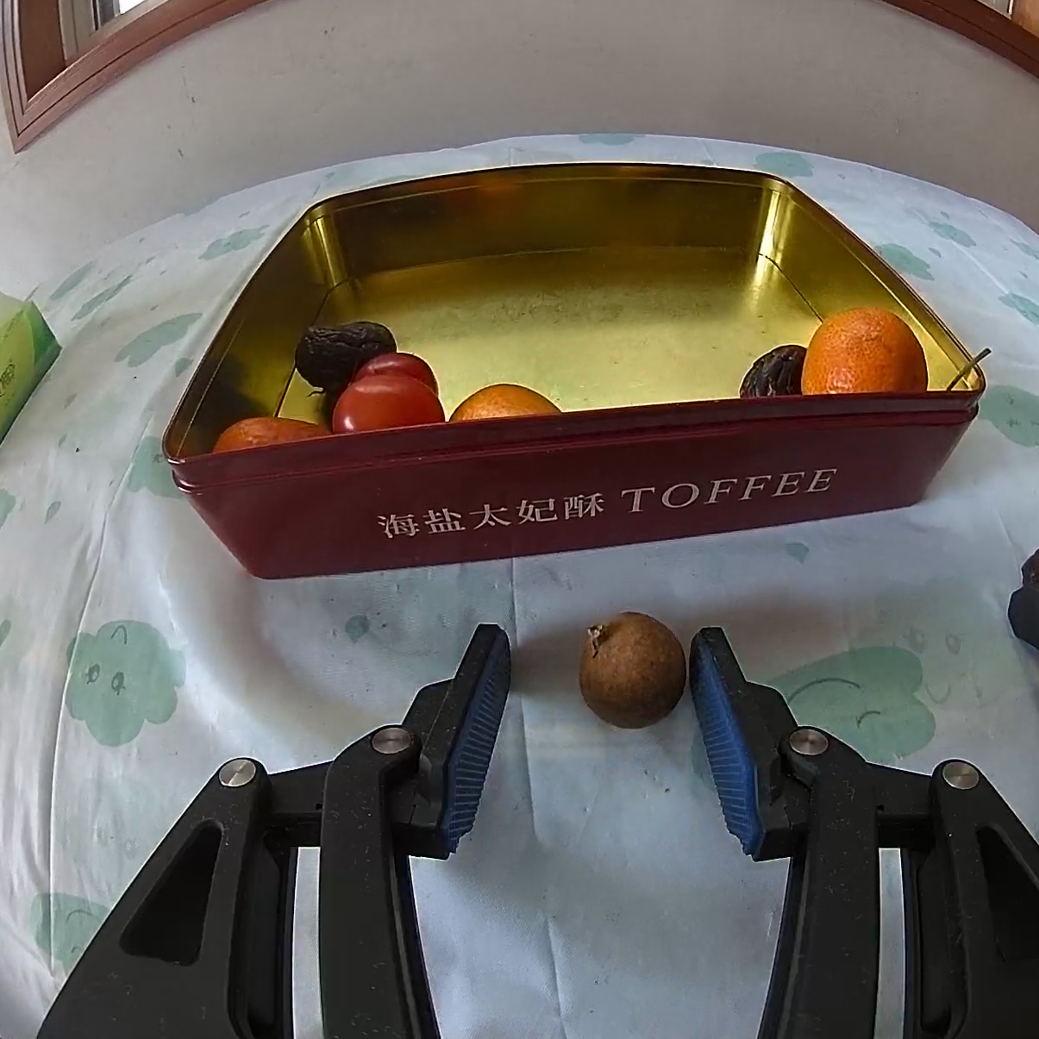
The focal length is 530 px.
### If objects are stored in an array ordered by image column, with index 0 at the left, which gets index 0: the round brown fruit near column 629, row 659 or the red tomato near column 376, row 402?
The red tomato.

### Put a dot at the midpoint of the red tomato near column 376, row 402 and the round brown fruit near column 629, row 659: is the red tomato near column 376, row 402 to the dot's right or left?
Left.

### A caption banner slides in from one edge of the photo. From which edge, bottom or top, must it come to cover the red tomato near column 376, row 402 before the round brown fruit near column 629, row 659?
Top.

